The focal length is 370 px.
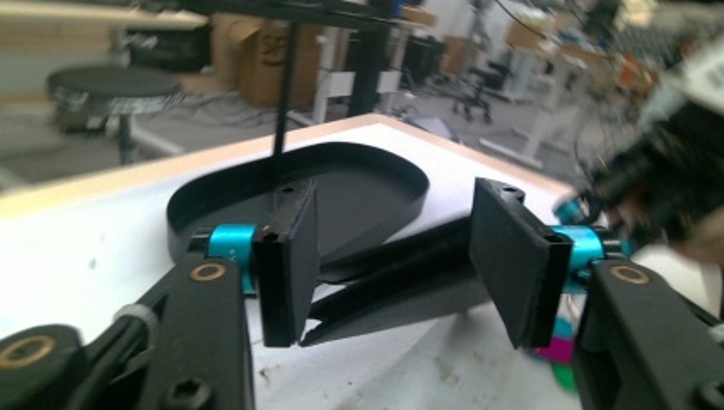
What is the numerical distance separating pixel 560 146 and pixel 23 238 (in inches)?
136.41

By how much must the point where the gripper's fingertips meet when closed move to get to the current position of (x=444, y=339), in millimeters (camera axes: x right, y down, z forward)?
(50, 90, 155)

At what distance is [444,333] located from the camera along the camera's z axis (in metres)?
0.27

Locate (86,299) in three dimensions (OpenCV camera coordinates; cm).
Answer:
(-18.0, 6.2, 24.0)

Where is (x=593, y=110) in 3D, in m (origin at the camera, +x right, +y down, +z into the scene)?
(2.247, -0.923, 3.578)

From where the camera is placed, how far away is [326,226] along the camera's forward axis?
36.4 centimetres

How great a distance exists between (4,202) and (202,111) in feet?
7.35

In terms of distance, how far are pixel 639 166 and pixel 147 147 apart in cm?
191.1

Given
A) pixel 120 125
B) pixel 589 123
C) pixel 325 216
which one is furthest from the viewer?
pixel 589 123

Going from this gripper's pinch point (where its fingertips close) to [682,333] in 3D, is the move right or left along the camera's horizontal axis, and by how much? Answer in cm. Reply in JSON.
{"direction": "right", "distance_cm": 3.9}

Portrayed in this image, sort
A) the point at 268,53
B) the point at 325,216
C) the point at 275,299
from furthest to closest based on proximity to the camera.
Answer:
the point at 268,53 > the point at 325,216 > the point at 275,299

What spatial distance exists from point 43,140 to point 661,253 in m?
2.21

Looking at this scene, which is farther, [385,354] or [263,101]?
[263,101]

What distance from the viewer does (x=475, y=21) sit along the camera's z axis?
11.254 feet

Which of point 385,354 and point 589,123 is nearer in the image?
point 385,354

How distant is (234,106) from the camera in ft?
8.34

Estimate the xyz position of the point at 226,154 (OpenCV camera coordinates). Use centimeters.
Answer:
(-18.2, -6.8, 49.5)

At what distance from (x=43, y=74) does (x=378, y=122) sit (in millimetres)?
1388

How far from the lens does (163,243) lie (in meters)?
0.30

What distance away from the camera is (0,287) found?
0.775ft

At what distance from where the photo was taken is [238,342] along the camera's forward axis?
5.5cm

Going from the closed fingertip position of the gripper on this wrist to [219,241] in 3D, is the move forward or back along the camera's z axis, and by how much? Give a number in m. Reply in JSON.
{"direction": "back", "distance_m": 0.030}

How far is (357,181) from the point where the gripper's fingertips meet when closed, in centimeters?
34.9

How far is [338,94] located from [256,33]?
680mm

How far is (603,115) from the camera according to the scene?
3.60 metres

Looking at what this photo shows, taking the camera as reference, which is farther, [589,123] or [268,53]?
[589,123]

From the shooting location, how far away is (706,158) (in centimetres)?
23.3
